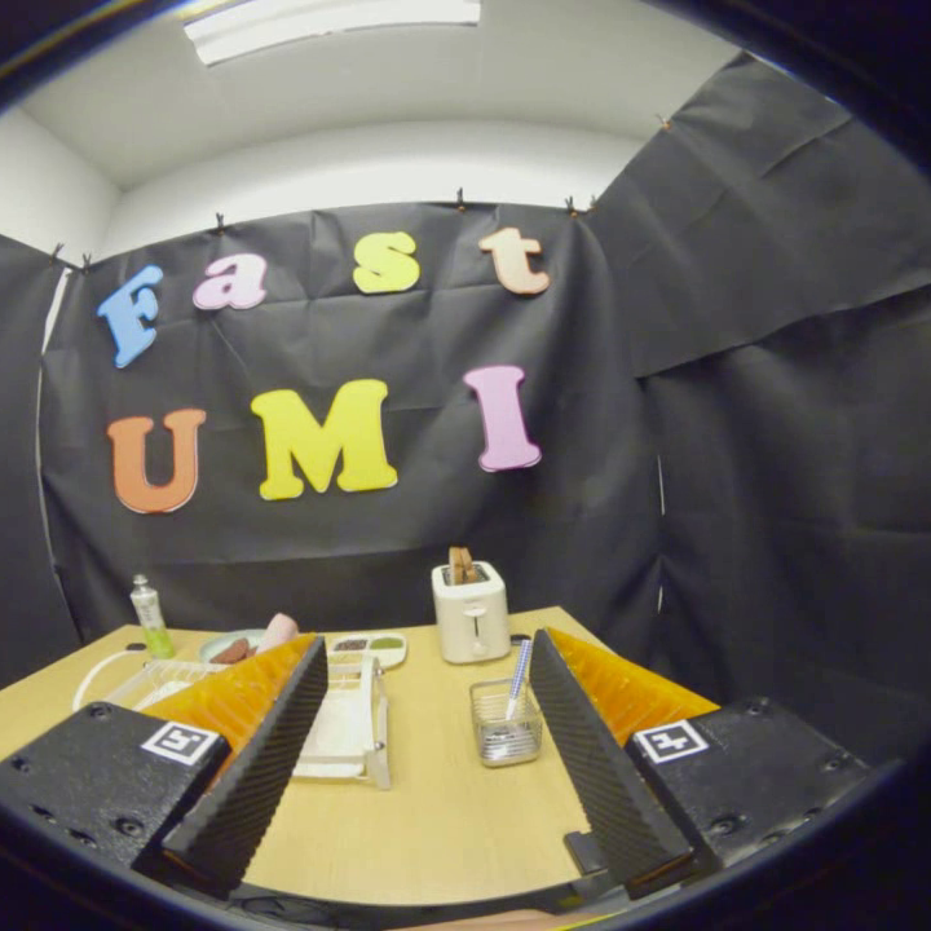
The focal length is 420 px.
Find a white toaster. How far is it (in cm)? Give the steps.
Location: (471, 612)
Endpoints: (436, 616), (506, 608)
Size in the image = sqrt((506 - 436)^2 + (616 - 608)^2) = 70 px
True size: about 11.9 cm
Distance = focal length * true size / size in the image = 420 * 11.9 / 70 = 71.4 cm
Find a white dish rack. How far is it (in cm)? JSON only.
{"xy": [351, 724], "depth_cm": 45.9}
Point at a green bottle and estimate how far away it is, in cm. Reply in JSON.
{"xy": [151, 618], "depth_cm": 65.2}
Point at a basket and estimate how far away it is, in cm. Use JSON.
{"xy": [506, 724], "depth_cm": 37.3}
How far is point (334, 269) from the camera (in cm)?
101.0
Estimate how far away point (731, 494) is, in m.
0.762
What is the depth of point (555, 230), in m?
1.062
